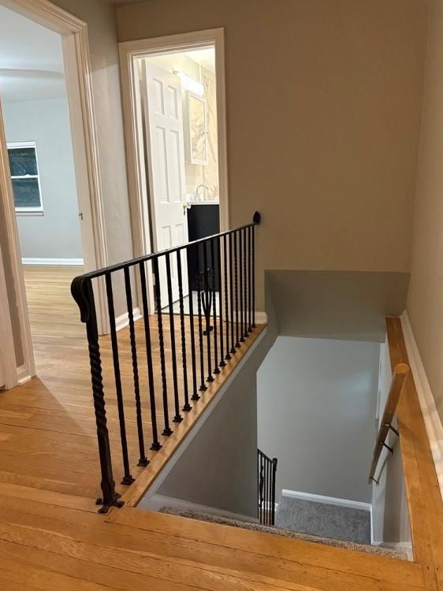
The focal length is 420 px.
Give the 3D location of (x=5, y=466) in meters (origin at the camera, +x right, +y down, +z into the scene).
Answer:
(-0.91, 0.72, 1.77)

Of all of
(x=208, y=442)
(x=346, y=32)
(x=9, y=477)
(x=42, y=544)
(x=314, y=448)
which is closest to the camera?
(x=42, y=544)

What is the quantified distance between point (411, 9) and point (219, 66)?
1.33 m

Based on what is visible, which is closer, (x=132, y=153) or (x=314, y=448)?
(x=132, y=153)

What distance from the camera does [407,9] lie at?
9.03 feet

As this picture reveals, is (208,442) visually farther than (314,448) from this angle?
No

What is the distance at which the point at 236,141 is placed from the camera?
3283 mm

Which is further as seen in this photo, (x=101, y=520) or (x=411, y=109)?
(x=411, y=109)

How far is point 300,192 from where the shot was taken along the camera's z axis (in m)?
3.26

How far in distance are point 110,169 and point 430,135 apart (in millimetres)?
2293

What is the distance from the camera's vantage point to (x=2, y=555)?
4.37 feet

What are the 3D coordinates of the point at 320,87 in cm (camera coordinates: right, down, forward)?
(71, -150, 303)

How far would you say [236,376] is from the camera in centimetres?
283

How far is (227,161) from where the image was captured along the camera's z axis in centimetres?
333

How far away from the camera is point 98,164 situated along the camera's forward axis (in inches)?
125

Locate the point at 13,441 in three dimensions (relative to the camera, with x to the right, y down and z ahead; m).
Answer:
(-0.96, 0.68, 1.95)

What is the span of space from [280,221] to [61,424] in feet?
7.14

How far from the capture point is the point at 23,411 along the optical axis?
7.25 ft

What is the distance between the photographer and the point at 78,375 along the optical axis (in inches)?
105

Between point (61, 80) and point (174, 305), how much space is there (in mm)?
3197

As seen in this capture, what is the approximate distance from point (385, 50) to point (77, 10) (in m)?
2.11

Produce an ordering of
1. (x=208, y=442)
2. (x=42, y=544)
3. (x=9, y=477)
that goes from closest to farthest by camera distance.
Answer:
(x=42, y=544), (x=9, y=477), (x=208, y=442)

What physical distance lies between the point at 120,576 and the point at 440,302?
1692 millimetres
